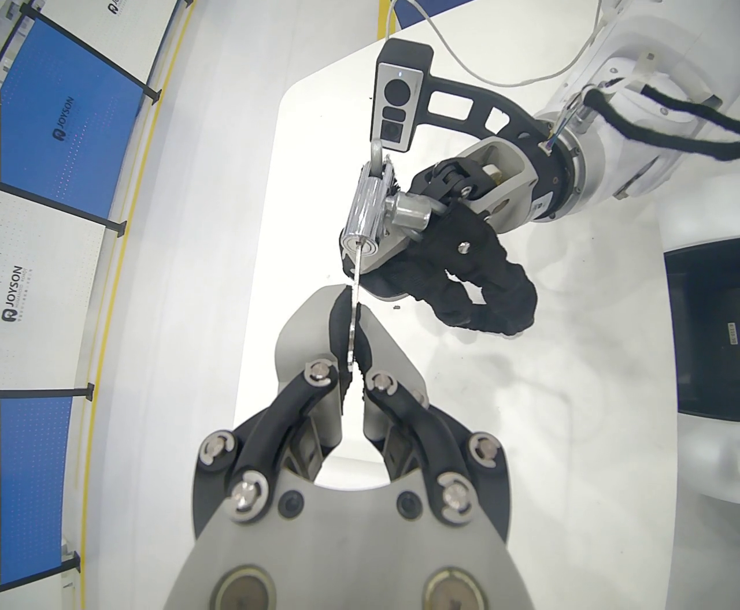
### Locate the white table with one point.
(577, 405)

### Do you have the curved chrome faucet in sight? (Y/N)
N

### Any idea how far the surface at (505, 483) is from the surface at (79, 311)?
3.06 m

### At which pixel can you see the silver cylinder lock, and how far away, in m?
(366, 212), 0.13 m

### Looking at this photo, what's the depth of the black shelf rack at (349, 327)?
I don't see any black shelf rack in this image.

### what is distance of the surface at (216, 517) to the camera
0.06 m

